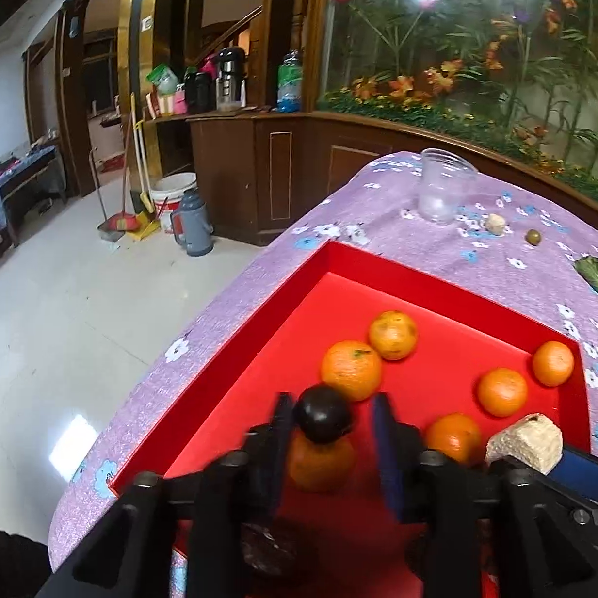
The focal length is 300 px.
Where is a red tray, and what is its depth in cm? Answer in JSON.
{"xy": [303, 310], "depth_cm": 22.7}
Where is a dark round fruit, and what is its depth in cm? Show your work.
Position in the image: (322, 408)
Edge pixels: (307, 389), (339, 437)
Apparent span = sqrt((339 - 307)^2 + (437 - 389)^2) = 58 px
Physical span: about 2.4 cm
Depth = focal length * physical span / apparent span = 300 * 2.4 / 58 = 12.4 cm
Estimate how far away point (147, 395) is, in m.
0.163
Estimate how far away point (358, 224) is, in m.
0.320
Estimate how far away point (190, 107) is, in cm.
108.6
